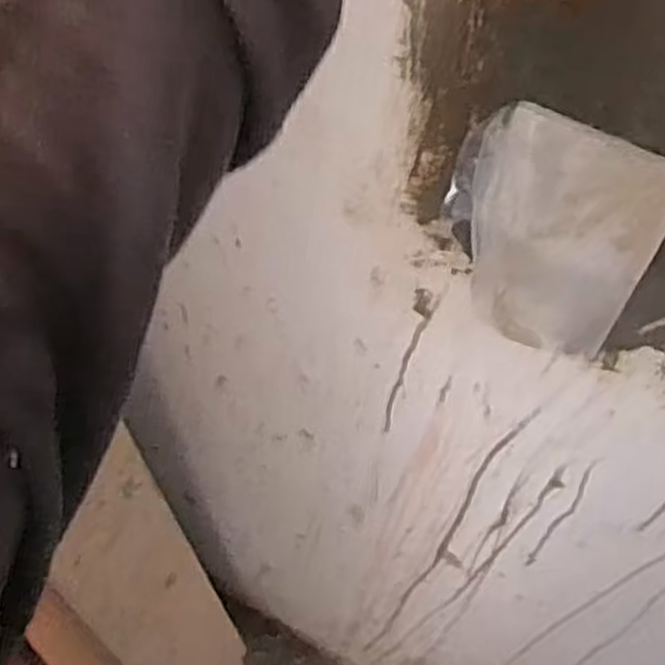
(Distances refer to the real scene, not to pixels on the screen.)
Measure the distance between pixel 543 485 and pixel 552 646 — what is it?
0.950 ft

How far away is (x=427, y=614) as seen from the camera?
0.993 meters

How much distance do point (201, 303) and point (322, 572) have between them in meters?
0.482

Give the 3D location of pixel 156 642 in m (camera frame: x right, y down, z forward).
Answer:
(-0.223, 0.391, 1.049)

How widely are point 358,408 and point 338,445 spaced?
84mm

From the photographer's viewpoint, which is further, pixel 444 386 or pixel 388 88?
pixel 444 386

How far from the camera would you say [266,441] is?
0.880 m

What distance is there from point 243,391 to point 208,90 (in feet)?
2.063

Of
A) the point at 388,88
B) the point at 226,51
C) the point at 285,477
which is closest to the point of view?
the point at 226,51

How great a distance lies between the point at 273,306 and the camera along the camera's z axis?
690mm

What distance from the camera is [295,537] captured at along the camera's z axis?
102.2cm

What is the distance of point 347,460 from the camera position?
0.815m

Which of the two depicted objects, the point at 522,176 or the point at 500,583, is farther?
the point at 500,583

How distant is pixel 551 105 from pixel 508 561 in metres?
0.503

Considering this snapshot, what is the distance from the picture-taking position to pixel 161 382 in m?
0.890

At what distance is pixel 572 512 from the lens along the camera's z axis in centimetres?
67.3

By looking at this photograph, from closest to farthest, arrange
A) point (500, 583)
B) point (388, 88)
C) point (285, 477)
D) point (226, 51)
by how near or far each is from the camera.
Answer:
point (226, 51), point (388, 88), point (500, 583), point (285, 477)

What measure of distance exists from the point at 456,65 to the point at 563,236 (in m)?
0.104

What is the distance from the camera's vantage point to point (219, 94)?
0.222 m

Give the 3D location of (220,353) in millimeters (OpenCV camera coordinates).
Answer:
(-106, 20, 788)

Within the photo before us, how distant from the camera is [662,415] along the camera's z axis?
1.773ft

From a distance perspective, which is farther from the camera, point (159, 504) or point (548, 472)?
point (159, 504)

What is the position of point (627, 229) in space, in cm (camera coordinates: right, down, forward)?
(14.3, -5.0, 41.0)
